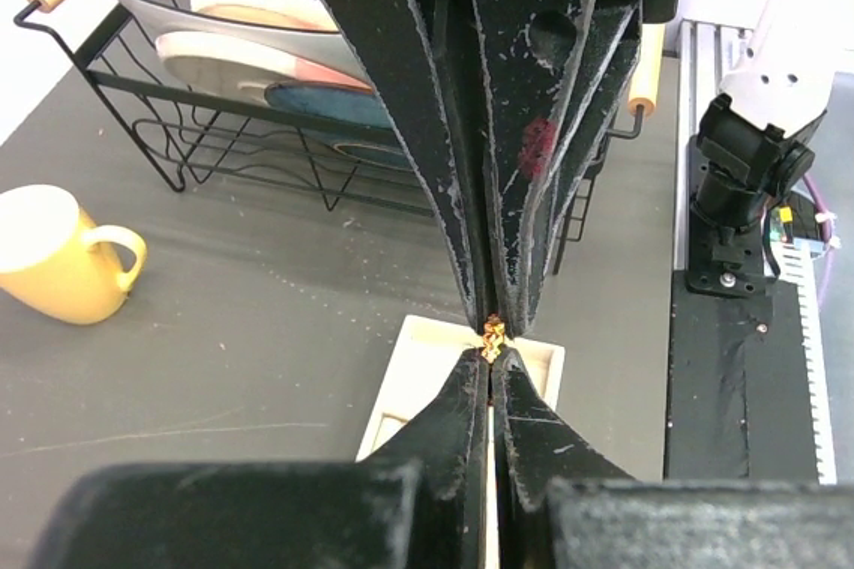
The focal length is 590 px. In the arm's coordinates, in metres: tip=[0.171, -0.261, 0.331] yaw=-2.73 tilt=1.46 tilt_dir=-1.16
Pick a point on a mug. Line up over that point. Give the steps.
Mug: pixel (60, 249)
Going straight down, the gripper lands at: (498, 565)
Offset right in the picture ≈ -0.321 m
Offset up in the picture ≈ 0.189 m
Picture right, in the arm's axes = (cos(yaw), sin(yaw)) = (cos(-2.73), sin(-2.73)) = (-0.916, -0.400)
Picture up, in the arm's axes = (-sin(yaw), cos(yaw)) = (0.400, -0.916)
Move = offset right × picture right + offset up × picture up = -0.321 × (-0.916, -0.400) + 0.189 × (0.400, -0.916) = (0.370, -0.045) m
New position = tip + move = (0.171, -0.261) + (0.370, -0.045) = (0.541, -0.306) m
Distance to move = √(0.370² + (-0.045)²) = 0.373 m
Lined up to begin with (within 0.02 m)? 0.373 ≥ 0.02, so no
